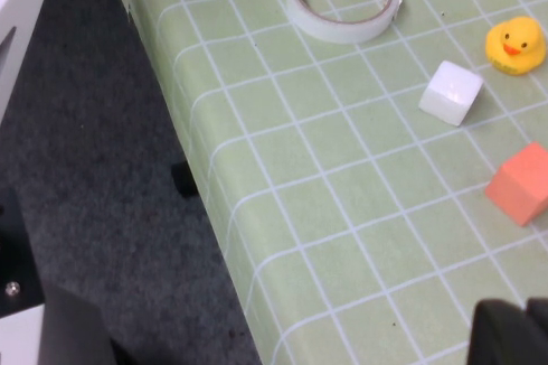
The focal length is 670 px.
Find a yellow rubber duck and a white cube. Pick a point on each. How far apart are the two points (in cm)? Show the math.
Yellow rubber duck: at (515, 40), depth ≈ 53.2 cm
White cube: at (452, 90), depth ≈ 51.0 cm
Difference across the image ≈ 6.8 cm
Depth difference = 53.2 − 51.0 = 2.2 cm
Straight-line distance = √(difference across the image² + depth difference²) = √(6.8² + 2.2²) = 7.1 cm
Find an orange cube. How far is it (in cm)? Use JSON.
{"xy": [529, 180], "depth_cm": 46.0}
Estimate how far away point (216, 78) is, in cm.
54.1
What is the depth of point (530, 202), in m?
0.460
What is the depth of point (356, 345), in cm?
43.1
